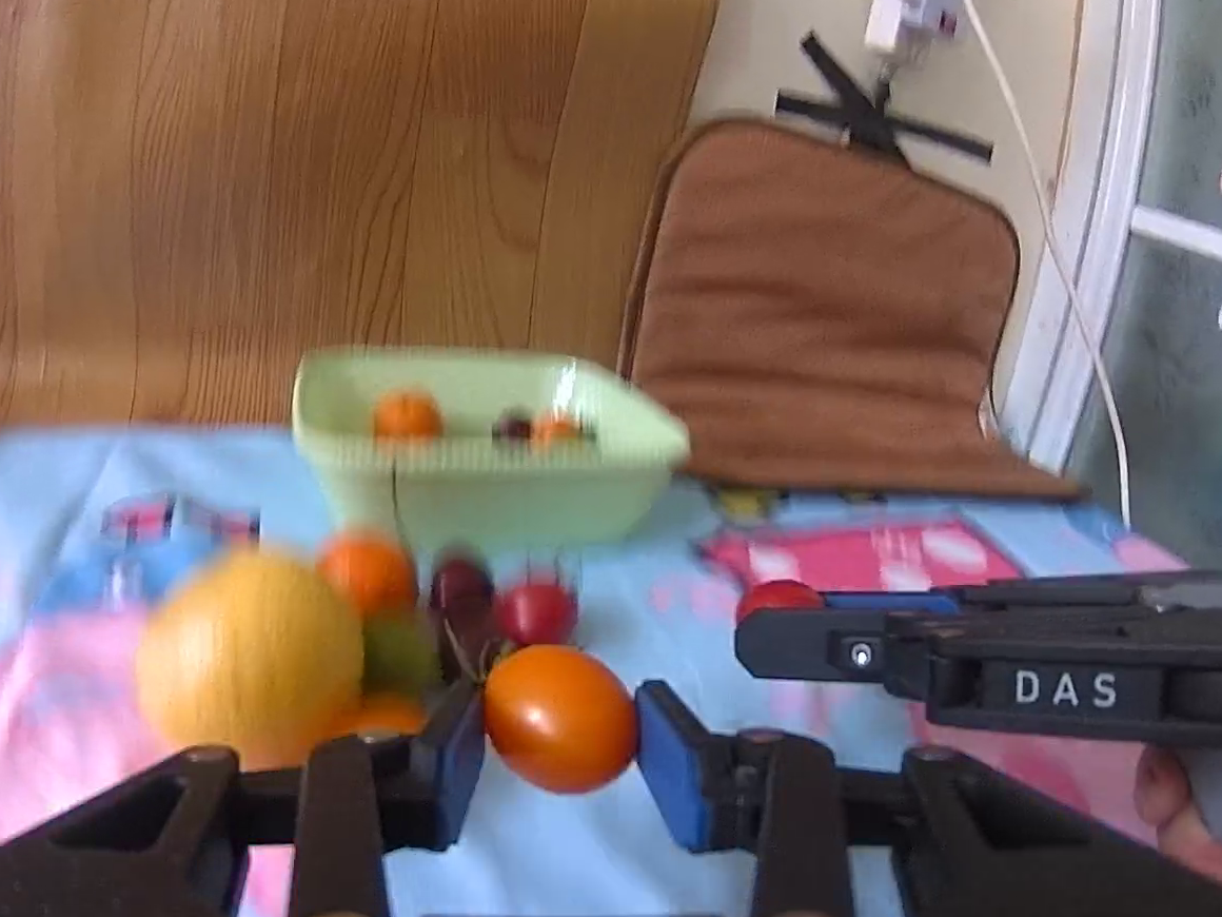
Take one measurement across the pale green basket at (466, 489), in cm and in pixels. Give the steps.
Actual size ~ 16.3 cm
Edge pixels: (297, 447), (687, 454)
Size in the image = sqrt((687 - 297)**2 + (454 - 447)**2) = 390 px
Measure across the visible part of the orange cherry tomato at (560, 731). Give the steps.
Actual size ~ 2.7 cm
Edge pixels: (560, 646), (560, 794)
Size in the image = 794 - 646 = 148 px
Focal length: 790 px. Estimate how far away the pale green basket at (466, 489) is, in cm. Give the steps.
Distance = focal length * actual size / size in the image = 790 * 16.3 / 390 = 33.0 cm
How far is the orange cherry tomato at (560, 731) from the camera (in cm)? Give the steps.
Distance = focal length * actual size / size in the image = 790 * 2.7 / 148 = 14.4 cm
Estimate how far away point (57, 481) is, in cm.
34.3
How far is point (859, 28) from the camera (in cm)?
48.9
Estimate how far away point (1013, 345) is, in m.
0.672
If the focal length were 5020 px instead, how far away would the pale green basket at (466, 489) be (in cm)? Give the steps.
Distance = focal length * actual size / size in the image = 5020 * 16.3 / 390 = 209.8 cm
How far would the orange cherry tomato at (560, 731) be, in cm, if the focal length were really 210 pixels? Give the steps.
Distance = focal length * actual size / size in the image = 210 * 2.7 / 148 = 3.8 cm
